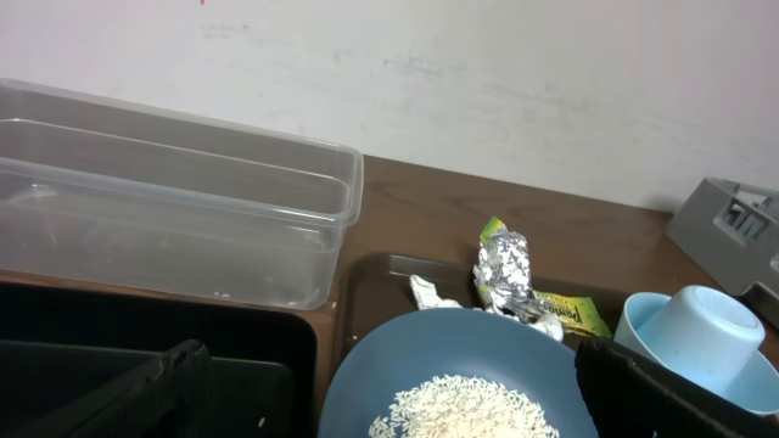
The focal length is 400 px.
### In which lateral direction, left or right, does the light-blue bowl at (750, 393) sit relative to the gripper?
A) right
B) left
A

### How far must you still advance to be level with the light-blue bowl at (750, 393)?
A) 295mm
B) 145mm
C) 1227mm
D) 601mm
B

